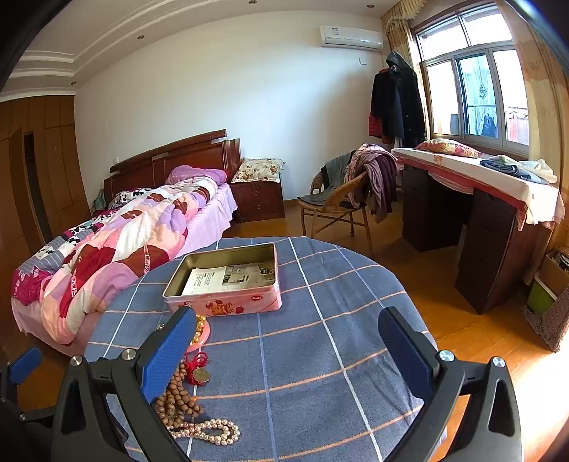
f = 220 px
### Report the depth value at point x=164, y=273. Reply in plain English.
Point x=164, y=273 sits 45.0 cm from the camera.

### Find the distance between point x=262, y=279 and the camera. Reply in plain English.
Point x=262, y=279 appears at a camera distance of 41.1 cm.

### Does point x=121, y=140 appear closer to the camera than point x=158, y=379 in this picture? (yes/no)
no

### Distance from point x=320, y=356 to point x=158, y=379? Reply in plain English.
Point x=158, y=379 and point x=320, y=356 are 22.2 cm apart.

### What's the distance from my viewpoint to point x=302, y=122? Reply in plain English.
In camera coordinates, point x=302, y=122 has a depth of 222.8 cm.

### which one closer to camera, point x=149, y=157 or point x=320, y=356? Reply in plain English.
Between point x=149, y=157 and point x=320, y=356, the one more in the foreground is point x=320, y=356.

